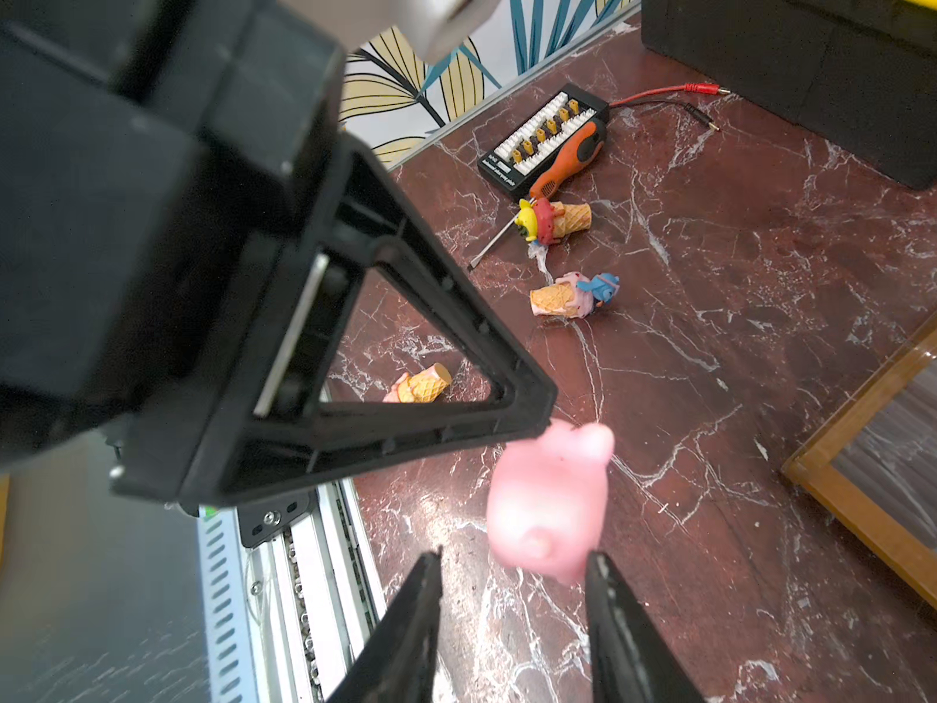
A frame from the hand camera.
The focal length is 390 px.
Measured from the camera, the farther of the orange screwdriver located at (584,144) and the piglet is the orange screwdriver.
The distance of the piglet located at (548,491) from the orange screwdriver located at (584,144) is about fifteen inches.
